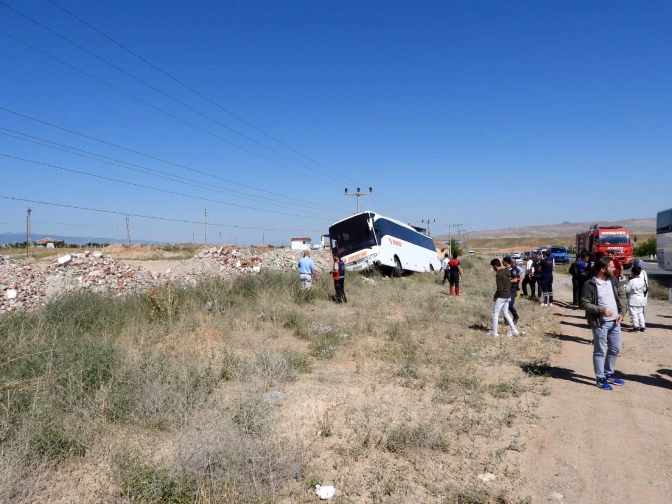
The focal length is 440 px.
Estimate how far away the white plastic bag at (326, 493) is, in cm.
368.2
